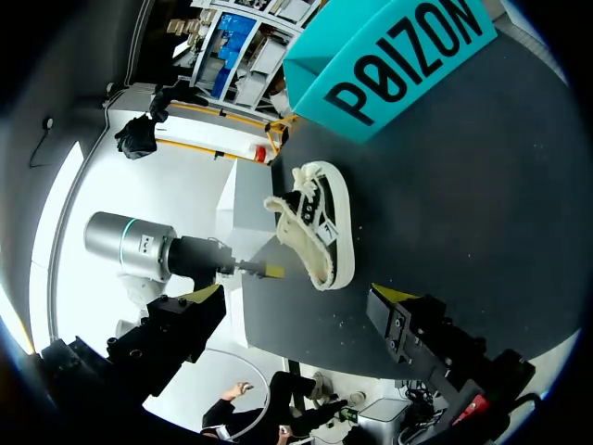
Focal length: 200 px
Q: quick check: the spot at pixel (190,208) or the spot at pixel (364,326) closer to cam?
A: the spot at pixel (364,326)
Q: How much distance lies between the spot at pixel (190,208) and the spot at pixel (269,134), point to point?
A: 1.21 meters
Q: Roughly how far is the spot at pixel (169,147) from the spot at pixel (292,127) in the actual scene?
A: 1.48 meters
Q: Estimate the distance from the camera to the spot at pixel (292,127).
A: 2.22 meters
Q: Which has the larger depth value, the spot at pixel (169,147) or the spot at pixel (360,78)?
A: the spot at pixel (169,147)
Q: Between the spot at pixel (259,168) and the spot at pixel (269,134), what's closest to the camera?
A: the spot at pixel (259,168)
